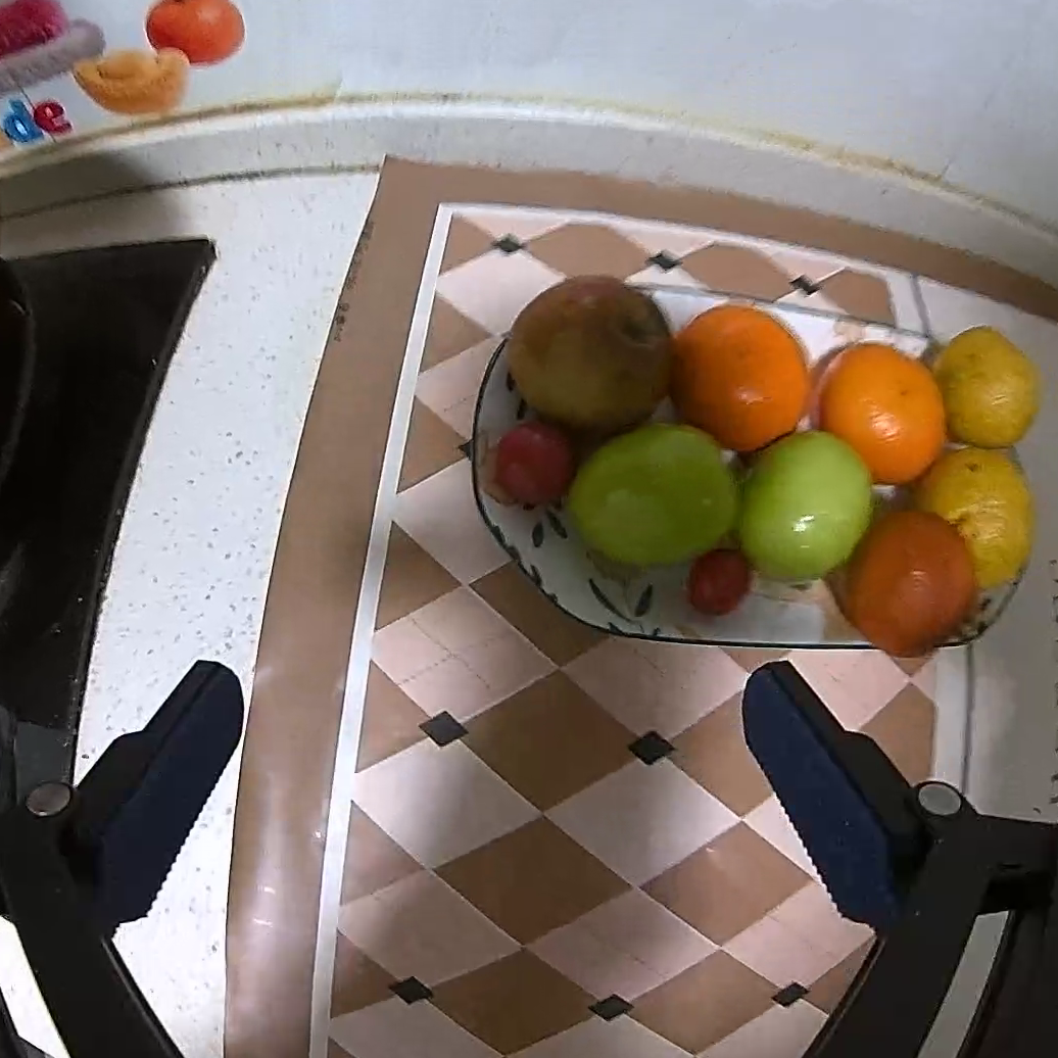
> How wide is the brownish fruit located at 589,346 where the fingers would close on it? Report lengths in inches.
The width across the brownish fruit located at 589,346 works out to 2.4 inches.
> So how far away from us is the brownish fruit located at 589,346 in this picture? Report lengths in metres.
The depth of the brownish fruit located at 589,346 is 0.215 metres.
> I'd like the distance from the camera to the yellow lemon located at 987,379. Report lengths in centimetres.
The yellow lemon located at 987,379 sits 20.9 centimetres from the camera.
